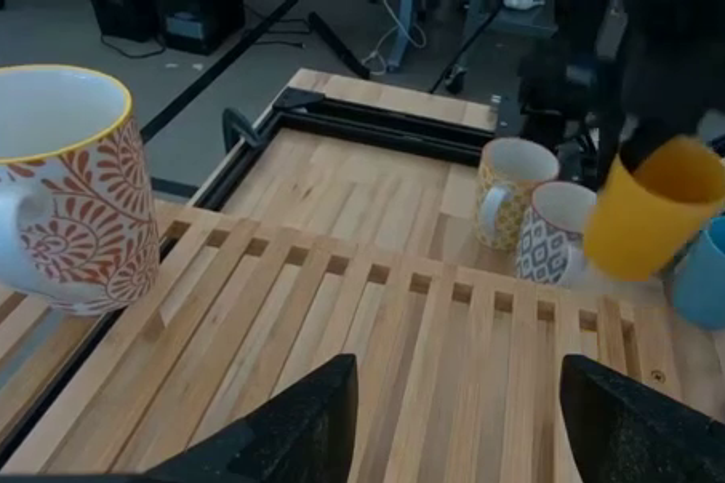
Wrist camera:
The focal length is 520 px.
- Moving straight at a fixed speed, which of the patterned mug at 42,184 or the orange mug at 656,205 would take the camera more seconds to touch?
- The orange mug.
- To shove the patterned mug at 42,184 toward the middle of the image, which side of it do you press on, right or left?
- Left.
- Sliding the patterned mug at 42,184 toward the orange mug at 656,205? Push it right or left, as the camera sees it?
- Right.
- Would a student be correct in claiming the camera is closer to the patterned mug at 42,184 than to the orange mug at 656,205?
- Yes.
